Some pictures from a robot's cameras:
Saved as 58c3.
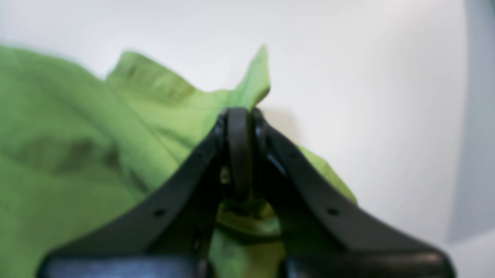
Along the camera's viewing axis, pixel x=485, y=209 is 16.0 centimeters out.
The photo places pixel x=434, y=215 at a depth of 15.4 centimeters.
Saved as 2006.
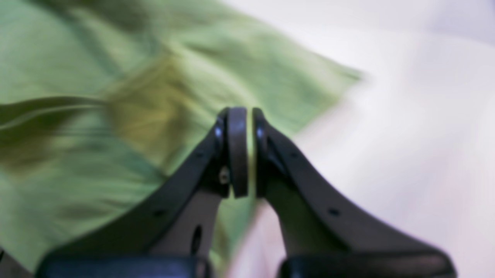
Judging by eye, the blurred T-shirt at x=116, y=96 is 14.6 centimeters from the camera.
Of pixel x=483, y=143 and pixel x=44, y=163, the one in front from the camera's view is pixel x=44, y=163.
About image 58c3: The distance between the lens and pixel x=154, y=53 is 16.5 centimeters.
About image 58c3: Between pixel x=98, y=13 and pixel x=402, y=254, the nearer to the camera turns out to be pixel x=402, y=254.
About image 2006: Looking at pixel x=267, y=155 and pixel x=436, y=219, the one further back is pixel x=436, y=219.
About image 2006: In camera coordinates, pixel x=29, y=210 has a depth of 12.6 centimeters.
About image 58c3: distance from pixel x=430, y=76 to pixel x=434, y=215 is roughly 12.1 centimeters
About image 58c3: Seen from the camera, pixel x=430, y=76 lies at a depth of 18.9 centimeters.
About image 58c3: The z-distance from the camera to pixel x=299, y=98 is 16.8 centimeters.
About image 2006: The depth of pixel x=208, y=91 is 15.8 centimeters.
